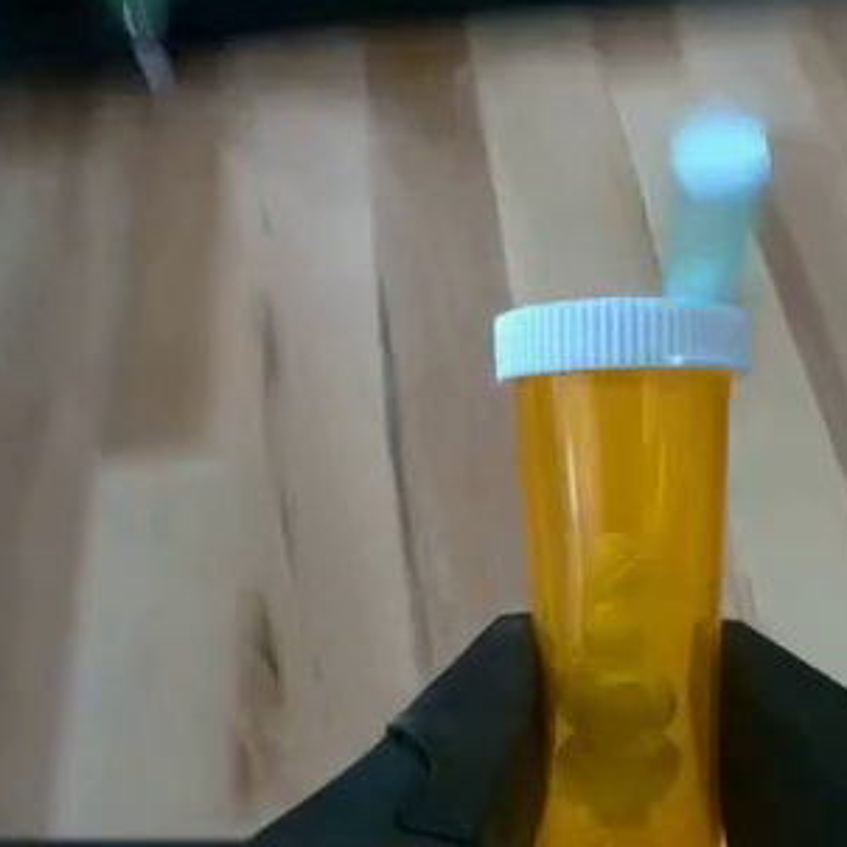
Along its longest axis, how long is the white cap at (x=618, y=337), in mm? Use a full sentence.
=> Along its longest axis, the white cap at (x=618, y=337) measures 26 mm.
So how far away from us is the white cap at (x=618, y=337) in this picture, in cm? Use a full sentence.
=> Looking through the camera, the white cap at (x=618, y=337) is about 8.6 cm away.
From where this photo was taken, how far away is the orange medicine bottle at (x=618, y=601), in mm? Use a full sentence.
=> The orange medicine bottle at (x=618, y=601) is at a depth of 89 mm.
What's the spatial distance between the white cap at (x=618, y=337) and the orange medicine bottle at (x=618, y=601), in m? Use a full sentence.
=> The Euclidean distance from the white cap at (x=618, y=337) to the orange medicine bottle at (x=618, y=601) measures 0.025 m.
